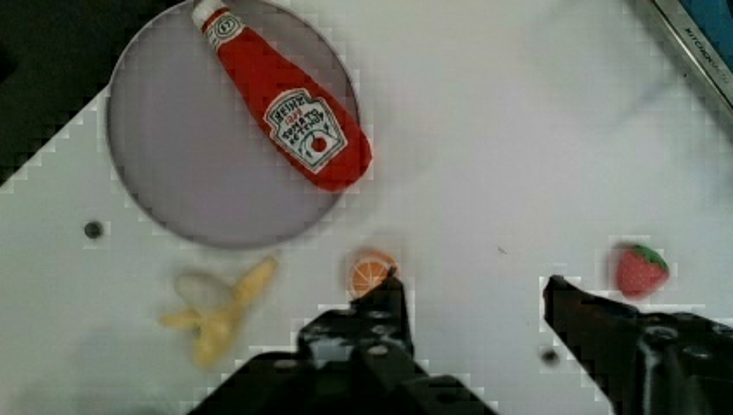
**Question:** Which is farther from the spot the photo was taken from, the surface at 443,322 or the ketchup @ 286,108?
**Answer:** the surface at 443,322

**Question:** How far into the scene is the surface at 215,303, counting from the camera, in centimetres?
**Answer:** 54.6 cm

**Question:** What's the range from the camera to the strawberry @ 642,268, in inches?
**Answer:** 21.3 in

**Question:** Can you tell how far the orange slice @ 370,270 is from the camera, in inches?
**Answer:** 21.5 in

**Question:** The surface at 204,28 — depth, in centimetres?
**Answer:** 49.9 cm

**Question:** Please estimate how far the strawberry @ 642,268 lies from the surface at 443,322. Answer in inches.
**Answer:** 8.1 in

